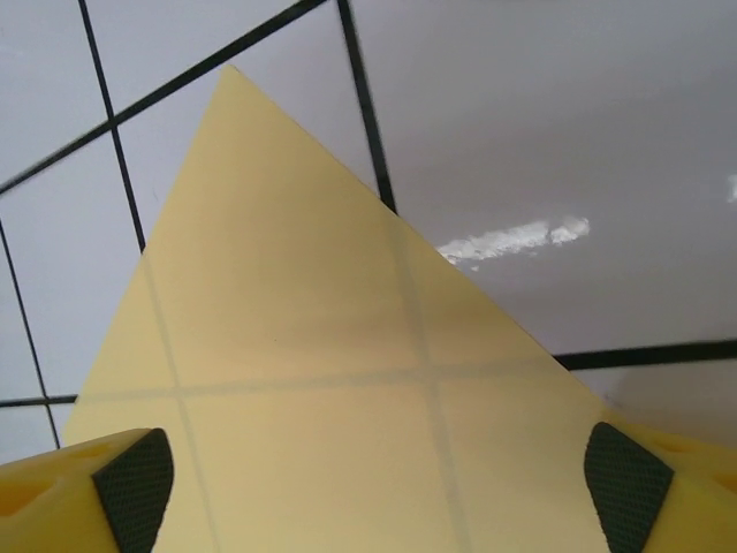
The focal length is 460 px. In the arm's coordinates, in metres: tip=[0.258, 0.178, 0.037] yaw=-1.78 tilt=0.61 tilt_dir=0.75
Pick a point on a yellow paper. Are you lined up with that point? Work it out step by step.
Yellow paper: at (349, 402)
Going straight down, the gripper lands at: (432, 401)
Gap right in the image ≈ -0.026 m
Gap up in the image ≈ -0.004 m
Image right, in the arm's axes = (cos(yaw), sin(yaw)) = (cos(-1.78), sin(-1.78)) = (-0.208, -0.978)
Image up, in the arm's axes = (-sin(yaw), cos(yaw)) = (0.978, -0.208)
Move = gap right · image right + gap up · image up = -0.026 · (-0.208, -0.978) + (-0.004) · (0.978, -0.208) = (0.001, 0.026) m
New position = tip + move = (0.258, 0.178) + (0.001, 0.026) = (0.259, 0.204) m
Distance to move = √(0.001² + 0.026²) = 0.026 m
Lined up (within 0.02 m)? 0.026 ≥ 0.02, so no
